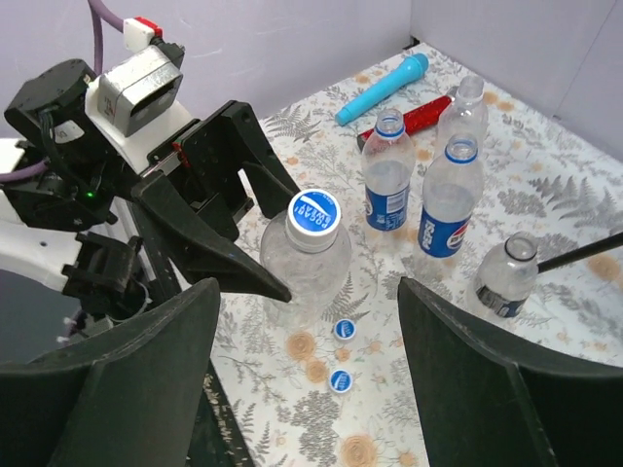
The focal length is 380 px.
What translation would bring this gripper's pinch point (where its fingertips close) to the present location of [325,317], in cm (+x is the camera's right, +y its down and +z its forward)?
(2.0, 9.1, 38.0)

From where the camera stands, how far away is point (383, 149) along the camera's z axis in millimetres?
416

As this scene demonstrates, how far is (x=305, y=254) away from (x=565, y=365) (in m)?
0.17

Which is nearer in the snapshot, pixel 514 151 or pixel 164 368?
pixel 164 368

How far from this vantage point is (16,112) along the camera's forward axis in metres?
0.26

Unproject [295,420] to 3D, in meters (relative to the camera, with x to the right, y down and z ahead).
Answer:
(-0.020, 0.221, 0.460)

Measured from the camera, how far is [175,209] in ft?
0.79

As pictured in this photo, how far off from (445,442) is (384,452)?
38.6 cm

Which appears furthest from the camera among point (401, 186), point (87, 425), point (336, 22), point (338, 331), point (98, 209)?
point (336, 22)

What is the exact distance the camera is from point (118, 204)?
66.5 centimetres

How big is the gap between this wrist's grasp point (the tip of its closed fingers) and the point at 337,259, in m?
0.09

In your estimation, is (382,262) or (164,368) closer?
(164,368)

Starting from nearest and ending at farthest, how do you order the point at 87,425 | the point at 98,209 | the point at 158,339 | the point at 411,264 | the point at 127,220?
the point at 87,425 → the point at 158,339 → the point at 98,209 → the point at 411,264 → the point at 127,220

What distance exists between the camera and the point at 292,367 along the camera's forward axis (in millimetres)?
497

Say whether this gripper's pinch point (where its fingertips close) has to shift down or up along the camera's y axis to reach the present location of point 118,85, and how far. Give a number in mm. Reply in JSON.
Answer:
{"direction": "up", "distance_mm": 101}

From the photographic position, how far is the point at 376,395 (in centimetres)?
46.4

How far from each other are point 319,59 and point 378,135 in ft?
1.66

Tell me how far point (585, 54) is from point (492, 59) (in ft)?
0.59

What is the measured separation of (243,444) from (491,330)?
1.489 ft

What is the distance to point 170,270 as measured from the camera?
1.967 ft

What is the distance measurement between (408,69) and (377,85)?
7.4 centimetres

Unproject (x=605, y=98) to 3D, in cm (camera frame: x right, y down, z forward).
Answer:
(46.4, -21.9, 59.6)

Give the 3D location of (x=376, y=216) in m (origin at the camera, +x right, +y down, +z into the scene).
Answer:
(0.084, -0.028, 0.500)

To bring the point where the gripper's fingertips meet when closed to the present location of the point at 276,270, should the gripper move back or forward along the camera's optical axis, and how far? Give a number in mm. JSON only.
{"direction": "forward", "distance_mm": 99}

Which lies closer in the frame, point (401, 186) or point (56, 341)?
point (401, 186)

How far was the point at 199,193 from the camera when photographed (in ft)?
0.94

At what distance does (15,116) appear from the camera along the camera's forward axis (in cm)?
26.2
